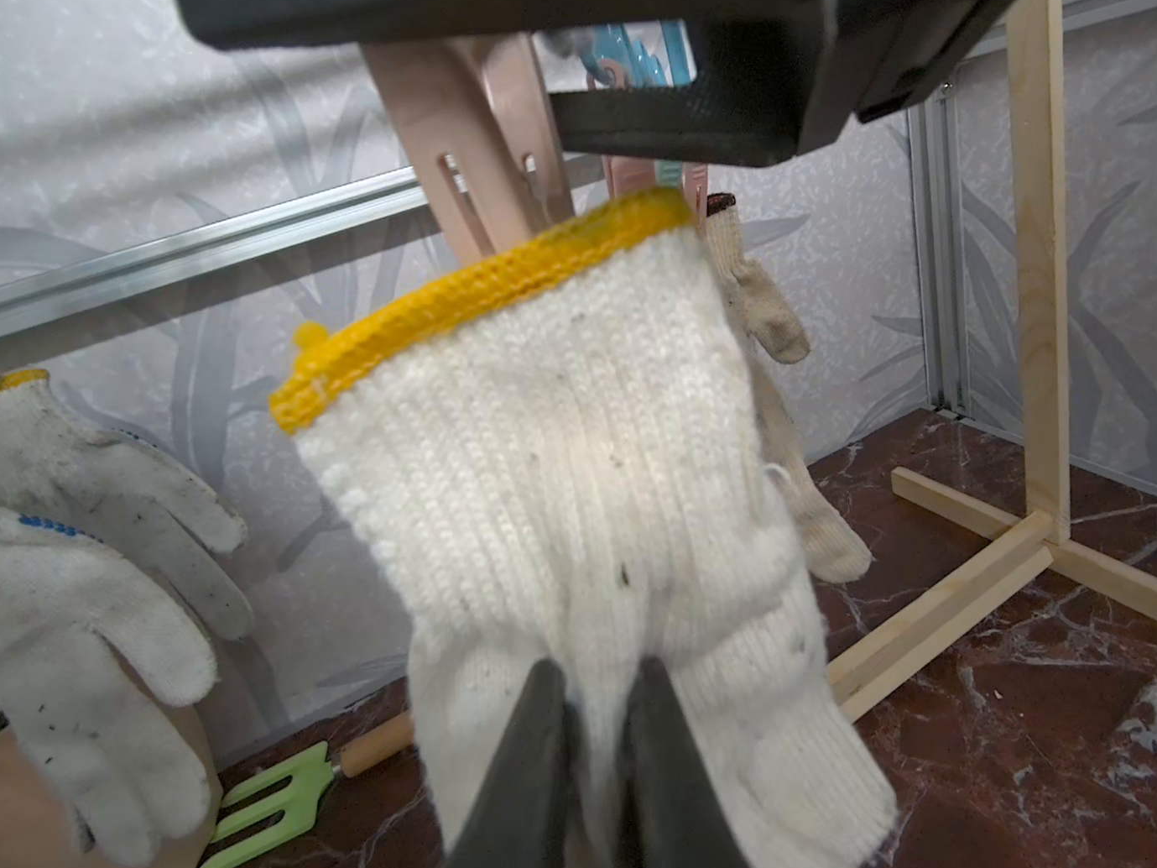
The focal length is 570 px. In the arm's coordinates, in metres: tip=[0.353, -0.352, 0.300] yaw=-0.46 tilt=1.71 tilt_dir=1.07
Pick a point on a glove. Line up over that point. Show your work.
Glove: at (561, 477)
Spot straight below the gripper: (599, 687)
Gap right in the picture: about 0.002 m
Gap up in the picture: about 0.009 m
Picture right, in the arm's axes = (cos(yaw), sin(yaw)) = (cos(-0.46), sin(-0.46)) = (0.896, -0.444)
Picture up, in the arm's axes = (-sin(yaw), cos(yaw)) = (0.444, 0.896)
Move = gap right * picture right + gap up * picture up = 0.002 * (0.896, -0.444) + 0.009 * (0.444, 0.896) = (0.006, 0.007) m
Goal = tip + move = (0.353, -0.352) + (0.006, 0.007) = (0.359, -0.345) m
Distance to move = sqrt(0.006^2 + 0.007^2) = 0.009 m
Lined up already (within 0.02 m)? 0.009 < 0.02, so yes
